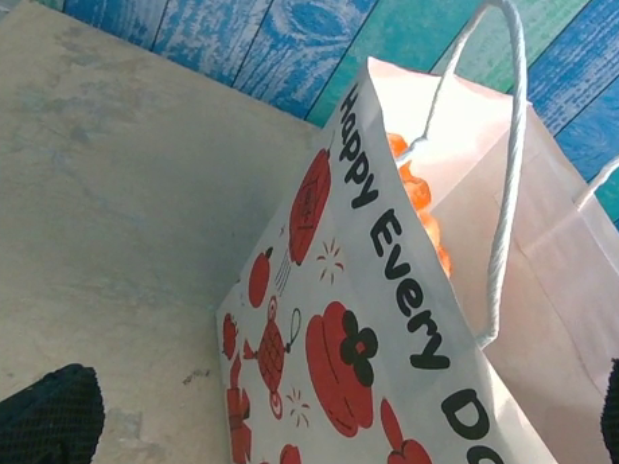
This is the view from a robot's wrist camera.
> Moving forward 6 inches along where it's aimed, does the hand stay short of the bag near (370, 412)? (yes/no)
No
> For alignment with the bag near (370, 412), how much vertical motion in the tool frame does the gripper need, in inches?
Down 3.8 inches
> How far do the fingertips need to slide left or right to match up with the bag near (370, 412), in inches?
Right 0.3 inches
